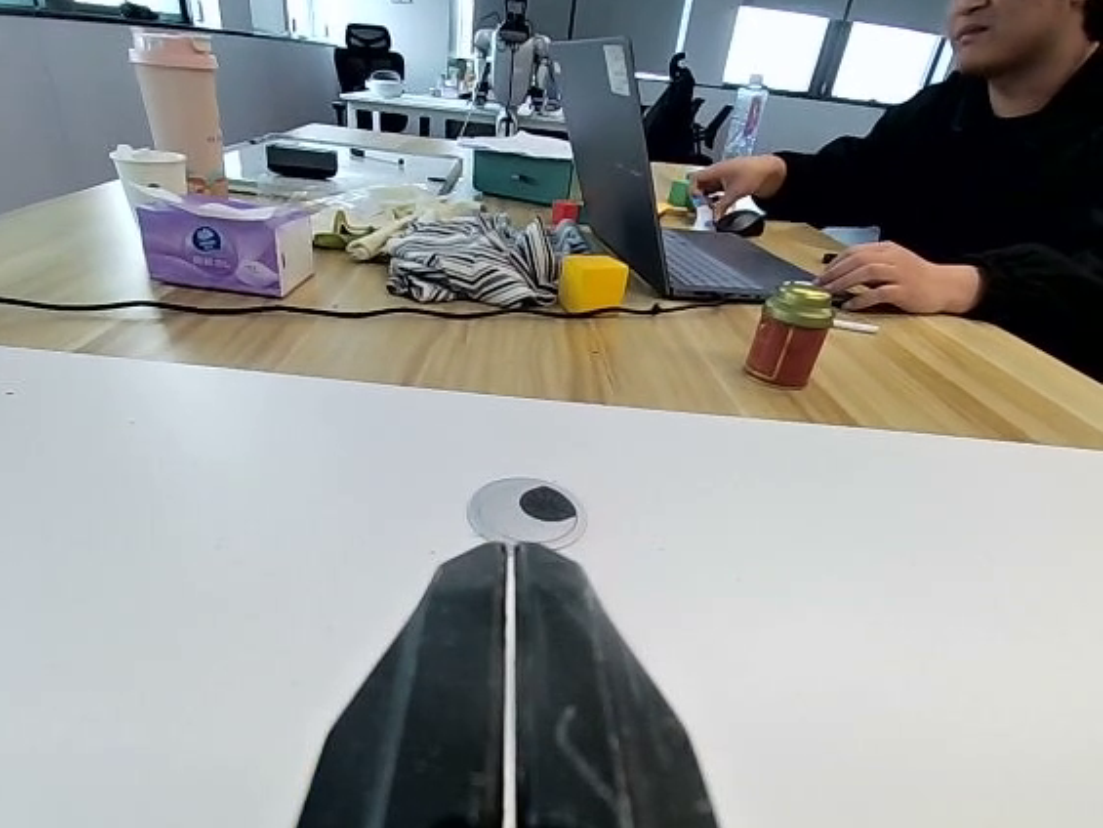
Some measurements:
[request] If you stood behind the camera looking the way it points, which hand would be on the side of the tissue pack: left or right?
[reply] left
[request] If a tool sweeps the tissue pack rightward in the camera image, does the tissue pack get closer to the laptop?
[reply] yes
